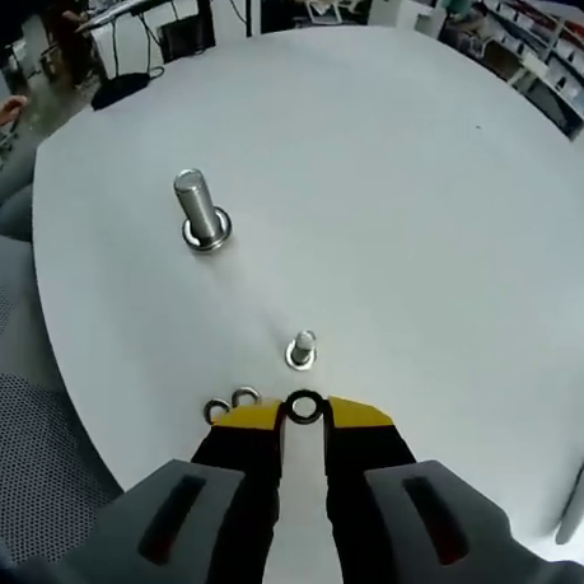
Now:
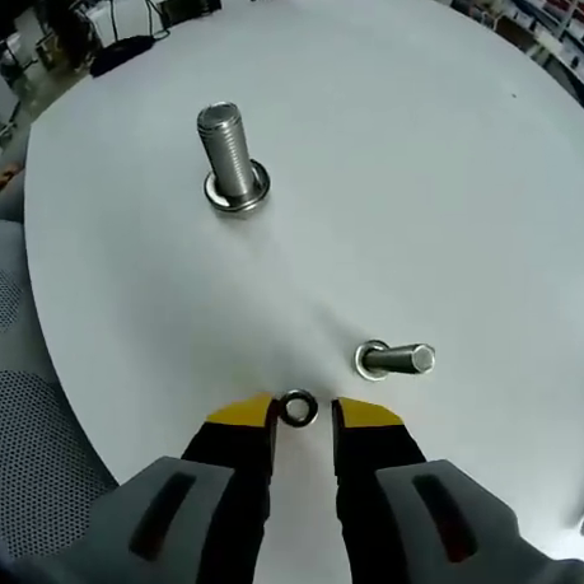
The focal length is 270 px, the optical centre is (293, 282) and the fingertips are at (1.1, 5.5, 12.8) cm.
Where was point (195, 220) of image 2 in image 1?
[174, 256]
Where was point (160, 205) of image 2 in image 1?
[149, 240]
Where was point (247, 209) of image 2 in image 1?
[215, 248]
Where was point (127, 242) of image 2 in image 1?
[123, 269]
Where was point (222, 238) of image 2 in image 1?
[196, 271]
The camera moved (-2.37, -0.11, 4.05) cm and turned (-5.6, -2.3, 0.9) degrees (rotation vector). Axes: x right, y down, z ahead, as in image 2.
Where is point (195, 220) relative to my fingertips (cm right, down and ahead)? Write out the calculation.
In image 1: (174, 256)
Lens distortion: too large to triangulate
Estimated depth ≈ 15.3 cm
Right of the camera ≈ -5.9 cm
Down from the camera ≈ -3.8 cm
From the fingertips = (right, down, depth) - fingertips = (-5.9, -3.8, 15.3) - (1.1, 5.5, 12.8) = (-7.0, -9.3, 2.5) cm
Between the fingers? no
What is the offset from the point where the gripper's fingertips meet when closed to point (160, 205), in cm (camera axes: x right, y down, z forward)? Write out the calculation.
In image 1: (149, 240)
Lens distortion: too large to triangulate
Estimated depth ≈ 15.7 cm
Right of the camera ≈ -8.7 cm
Down from the camera ≈ -5.1 cm
From the fingertips = (right, down, depth) - fingertips = (-8.7, -5.1, 15.7) - (1.1, 5.5, 12.8) = (-9.8, -10.6, 2.9) cm
Between the fingers? no
